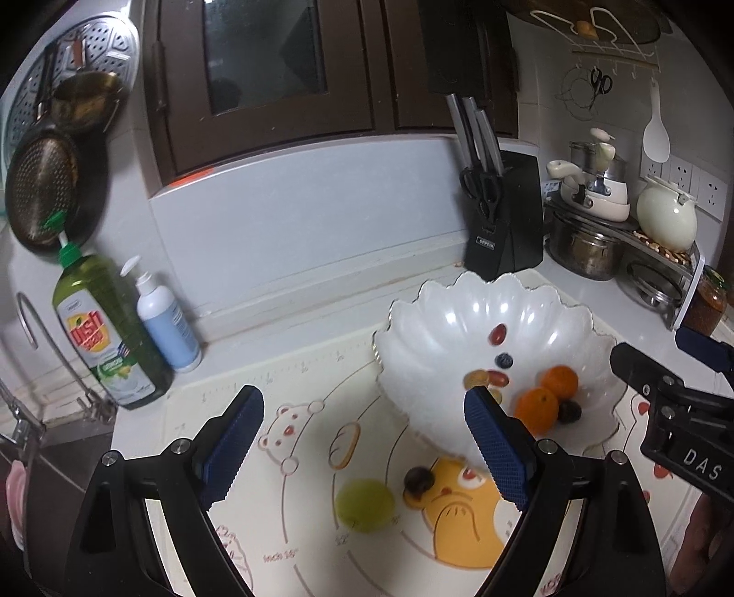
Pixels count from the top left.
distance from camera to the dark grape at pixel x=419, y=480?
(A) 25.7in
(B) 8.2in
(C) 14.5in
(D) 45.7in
B
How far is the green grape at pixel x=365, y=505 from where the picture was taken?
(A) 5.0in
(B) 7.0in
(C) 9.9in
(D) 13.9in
B
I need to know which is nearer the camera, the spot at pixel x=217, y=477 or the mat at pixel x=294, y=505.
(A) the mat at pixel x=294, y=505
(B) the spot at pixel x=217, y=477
B
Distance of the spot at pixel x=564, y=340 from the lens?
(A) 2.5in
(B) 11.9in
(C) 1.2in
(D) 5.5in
B
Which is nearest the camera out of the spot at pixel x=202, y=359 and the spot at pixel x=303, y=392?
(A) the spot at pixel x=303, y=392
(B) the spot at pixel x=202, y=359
A
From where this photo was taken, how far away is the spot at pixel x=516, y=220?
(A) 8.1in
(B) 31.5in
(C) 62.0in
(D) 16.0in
D
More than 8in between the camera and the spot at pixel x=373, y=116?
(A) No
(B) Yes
B
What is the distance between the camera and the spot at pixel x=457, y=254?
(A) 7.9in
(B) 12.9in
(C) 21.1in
C
